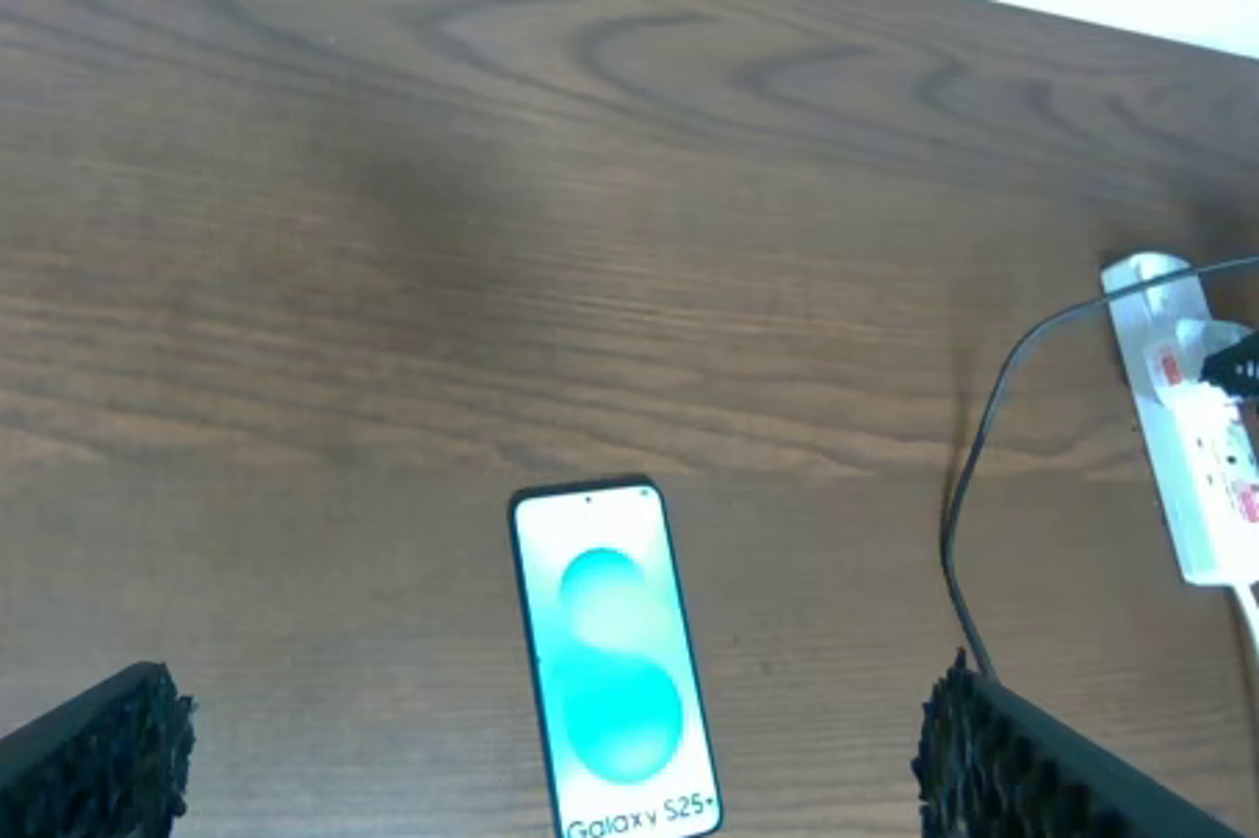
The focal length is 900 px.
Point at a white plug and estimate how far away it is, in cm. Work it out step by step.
Position in the image: (1169, 333)
Opposite edges: (1167, 286), (1247, 583)
Size in the image = sqrt((1247 - 1167)^2 + (583 - 286)^2) = 308 px
Real size: about 18.1 cm
Distance = focal length * real size / size in the image = 900 * 18.1 / 308 = 52.9 cm
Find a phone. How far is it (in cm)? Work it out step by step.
Position in the image: (607, 637)
Opposite edges: (535, 679), (693, 654)
Size in the image = sqrt((693 - 535)^2 + (679 - 654)^2) = 160 px
Real size: about 7.5 cm
Distance = focal length * real size / size in the image = 900 * 7.5 / 160 = 42.2 cm
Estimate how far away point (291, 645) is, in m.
0.370
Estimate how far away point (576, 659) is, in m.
0.396
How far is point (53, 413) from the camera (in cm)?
36.9
